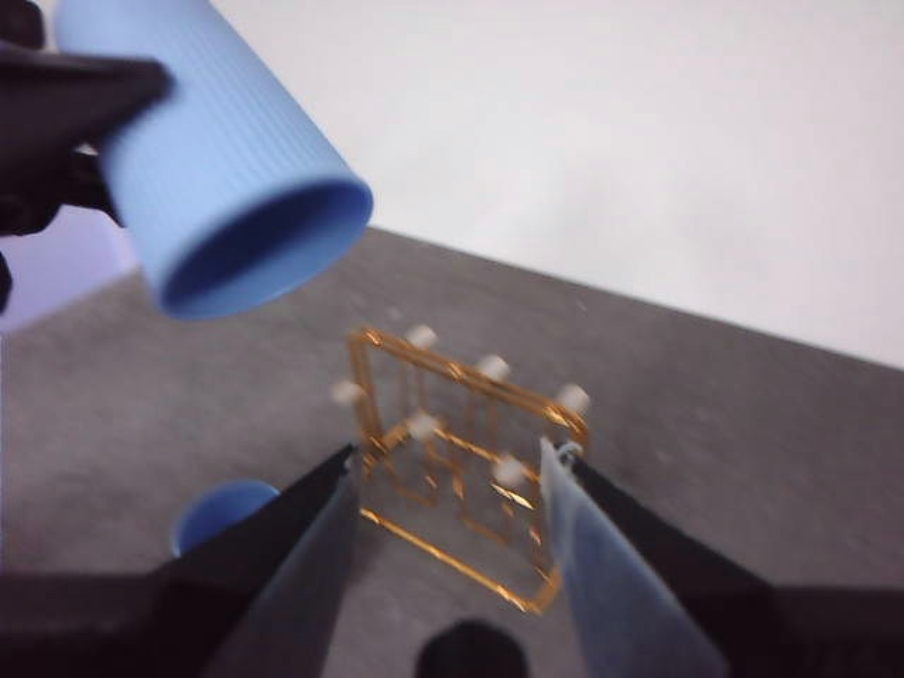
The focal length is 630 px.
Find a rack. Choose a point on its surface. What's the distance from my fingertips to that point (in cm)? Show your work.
Where the fingertips would meet: at (462, 459), depth ≈ 13.4 cm
Rack: at (466, 468), depth ≈ 65.1 cm
Ahead = object depth - fingertip depth = 65.1 - 13.4 = 51.7 cm
Right of the fingertips ≈ 0.4 cm
Down from the fingertips ≈ 10.9 cm
Distance = √(ahead² + right² + down²) = √(51.7² + 0.4² + 10.9²) = 52.8 cm
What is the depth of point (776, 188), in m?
0.721
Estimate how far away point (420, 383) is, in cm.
71.6
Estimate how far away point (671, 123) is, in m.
0.739
